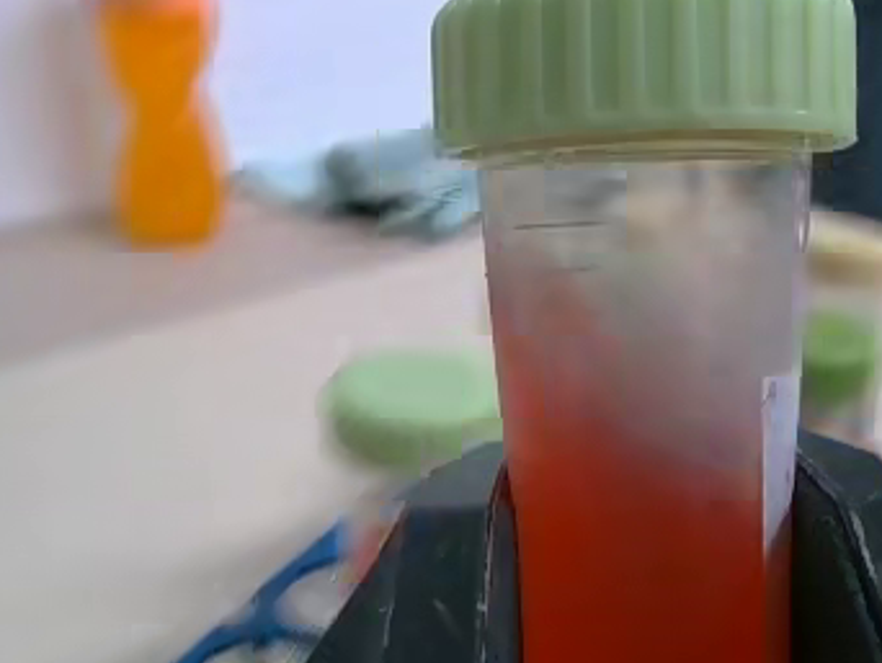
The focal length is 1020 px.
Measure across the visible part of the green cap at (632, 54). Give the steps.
Actual span: about 3.3 cm
Endpoints: (434, 56), (854, 53)
Span in pixels = sqrt((854 - 434)^2 + (56 - 53)^2) = 420 px
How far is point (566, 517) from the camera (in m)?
0.081
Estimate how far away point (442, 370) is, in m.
0.199
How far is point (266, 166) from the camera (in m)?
0.721
